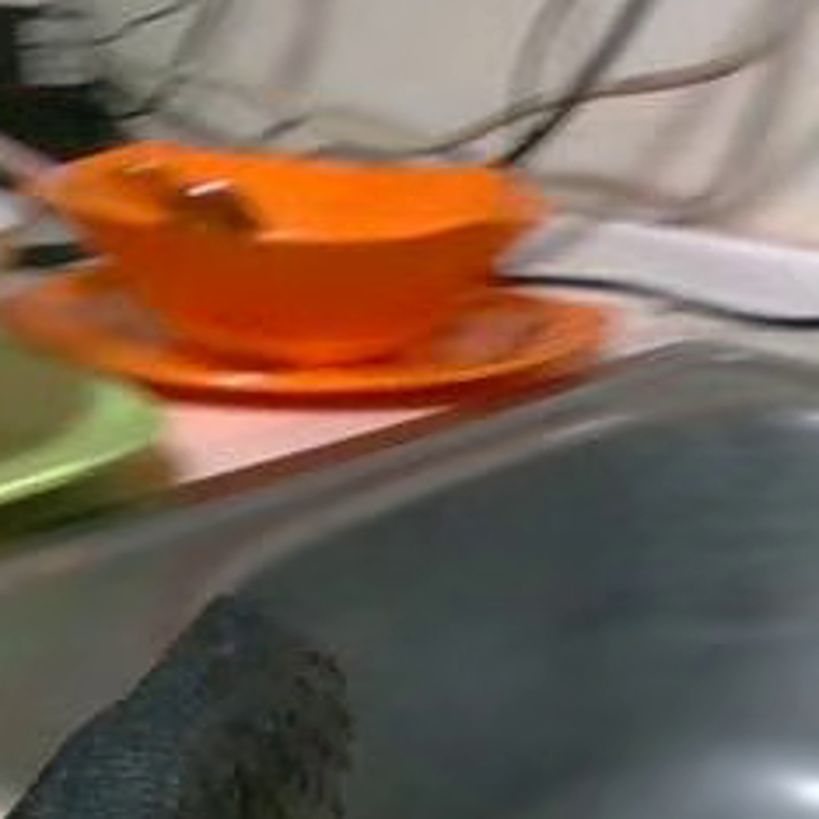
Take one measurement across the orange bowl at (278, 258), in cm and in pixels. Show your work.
True size ≈ 13.1 cm
Edges: (89, 245), (486, 273)
Apparent size = √((486 - 89)² + (273 - 245)²) = 398 px
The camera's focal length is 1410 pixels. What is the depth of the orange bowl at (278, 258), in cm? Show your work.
Distance = focal length × true size / apparent size = 1410 × 13.1 / 398 = 46.4 cm
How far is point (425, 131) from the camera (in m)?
0.723
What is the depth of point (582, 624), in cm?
49.1
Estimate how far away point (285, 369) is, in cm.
50.0
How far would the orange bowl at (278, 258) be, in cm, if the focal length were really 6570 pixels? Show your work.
Distance = focal length × true size / apparent size = 6570 × 13.1 / 398 = 216.2 cm
